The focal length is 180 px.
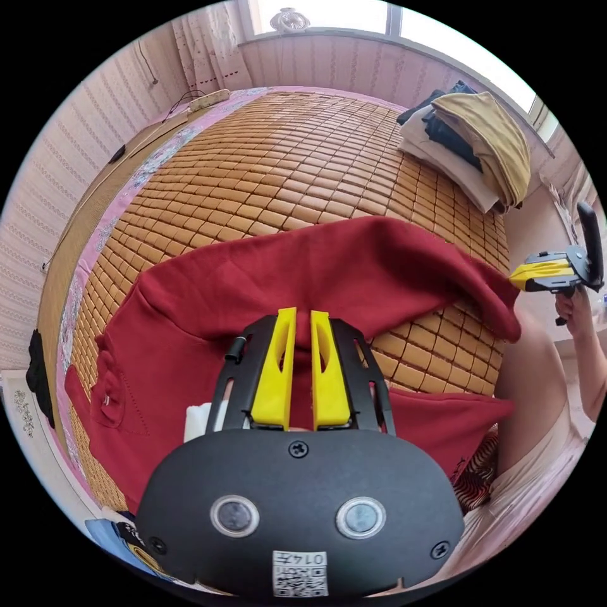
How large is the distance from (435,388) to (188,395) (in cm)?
30.1

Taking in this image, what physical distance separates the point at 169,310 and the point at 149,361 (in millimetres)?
83

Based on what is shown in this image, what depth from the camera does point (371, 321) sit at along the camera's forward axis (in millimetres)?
178

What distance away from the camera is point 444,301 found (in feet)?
0.604

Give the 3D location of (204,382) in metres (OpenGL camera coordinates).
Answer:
(-0.117, -0.083, -0.178)

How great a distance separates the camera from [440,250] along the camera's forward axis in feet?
0.581

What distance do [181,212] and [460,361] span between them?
0.493m

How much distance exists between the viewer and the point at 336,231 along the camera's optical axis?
0.192 meters

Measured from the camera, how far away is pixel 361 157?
25.0 cm

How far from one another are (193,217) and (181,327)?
18.4cm

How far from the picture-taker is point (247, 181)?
0.247m

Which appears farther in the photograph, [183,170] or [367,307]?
[183,170]

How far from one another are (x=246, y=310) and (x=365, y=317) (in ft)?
0.408

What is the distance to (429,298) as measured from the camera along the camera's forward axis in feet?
0.602

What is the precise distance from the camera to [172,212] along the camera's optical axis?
9.62 inches

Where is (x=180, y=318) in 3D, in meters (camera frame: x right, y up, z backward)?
(-0.154, -0.011, -0.188)

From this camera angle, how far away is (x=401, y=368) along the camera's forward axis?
0.178m

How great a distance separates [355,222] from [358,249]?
36mm

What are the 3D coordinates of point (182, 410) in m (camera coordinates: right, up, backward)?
(-0.157, -0.127, -0.173)

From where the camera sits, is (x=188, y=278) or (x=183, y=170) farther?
(x=183, y=170)

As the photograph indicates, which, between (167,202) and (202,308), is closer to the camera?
(202,308)
